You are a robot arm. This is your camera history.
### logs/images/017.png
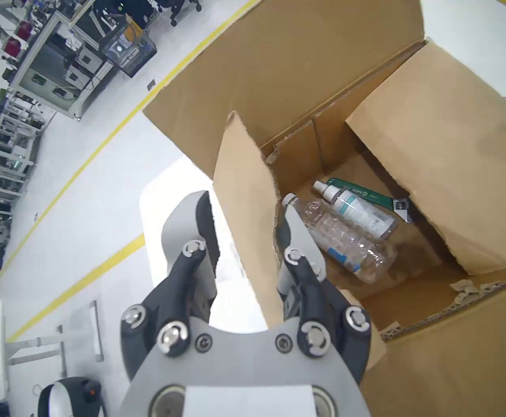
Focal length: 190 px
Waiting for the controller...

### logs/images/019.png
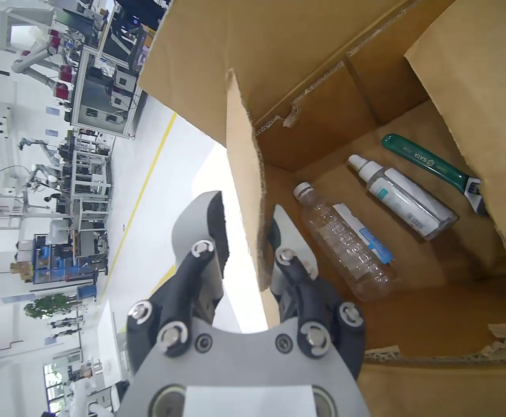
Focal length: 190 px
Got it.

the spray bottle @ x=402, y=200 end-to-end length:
14.2cm
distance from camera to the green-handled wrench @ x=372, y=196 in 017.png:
29.7cm
